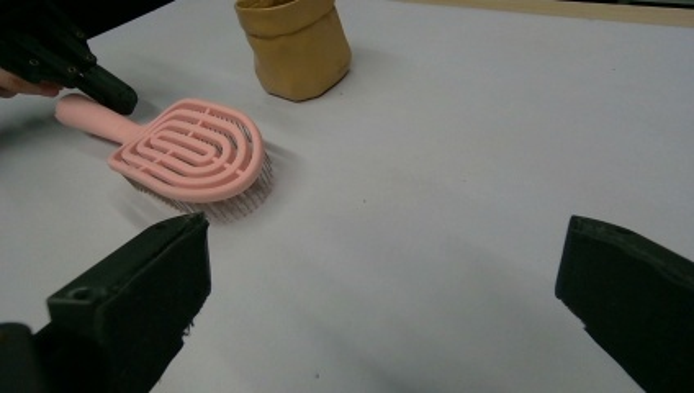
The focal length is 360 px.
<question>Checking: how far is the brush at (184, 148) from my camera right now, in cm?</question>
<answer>22.2 cm.</answer>
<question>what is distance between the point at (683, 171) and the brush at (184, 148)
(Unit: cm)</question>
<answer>28.6 cm.</answer>
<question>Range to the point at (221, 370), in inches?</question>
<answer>6.2 in.</answer>
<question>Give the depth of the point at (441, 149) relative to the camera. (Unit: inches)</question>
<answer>9.2 in.</answer>
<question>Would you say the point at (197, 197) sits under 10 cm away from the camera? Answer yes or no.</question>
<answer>No.</answer>
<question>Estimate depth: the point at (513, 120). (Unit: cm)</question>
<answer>24.2 cm.</answer>
